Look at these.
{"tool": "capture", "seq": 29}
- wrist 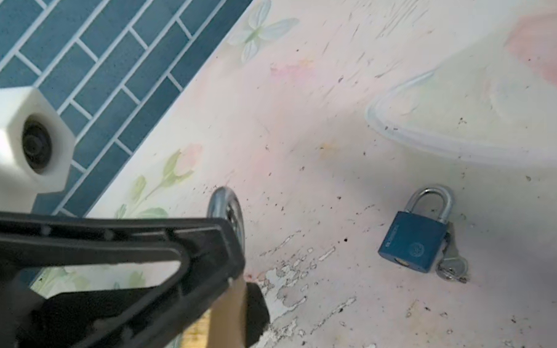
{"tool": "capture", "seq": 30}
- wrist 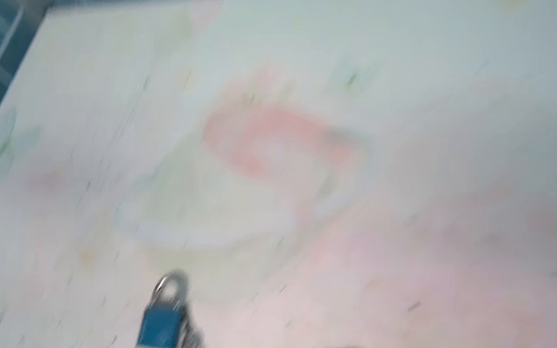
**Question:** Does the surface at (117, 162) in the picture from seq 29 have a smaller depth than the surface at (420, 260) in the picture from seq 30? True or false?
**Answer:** False.

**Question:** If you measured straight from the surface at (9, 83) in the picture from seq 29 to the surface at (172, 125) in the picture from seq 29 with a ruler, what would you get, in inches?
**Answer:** Around 8.1 inches.

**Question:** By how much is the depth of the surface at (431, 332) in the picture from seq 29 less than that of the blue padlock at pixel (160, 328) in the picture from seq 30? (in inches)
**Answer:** 2.9 inches.

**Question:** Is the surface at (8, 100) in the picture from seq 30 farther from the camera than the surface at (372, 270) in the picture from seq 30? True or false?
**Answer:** True.

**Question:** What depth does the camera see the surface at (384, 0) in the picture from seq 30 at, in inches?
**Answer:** Around 17.4 inches.

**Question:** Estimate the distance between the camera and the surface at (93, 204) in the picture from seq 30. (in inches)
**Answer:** Around 18.1 inches.

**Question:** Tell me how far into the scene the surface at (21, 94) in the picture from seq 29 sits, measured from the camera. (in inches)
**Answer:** Around 6.2 inches.

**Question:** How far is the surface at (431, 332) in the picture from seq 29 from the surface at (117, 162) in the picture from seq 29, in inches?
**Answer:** Around 20.6 inches.

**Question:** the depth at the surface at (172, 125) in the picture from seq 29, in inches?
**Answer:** Around 22.5 inches.

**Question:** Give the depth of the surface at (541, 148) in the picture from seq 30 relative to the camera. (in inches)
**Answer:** Around 12.6 inches.

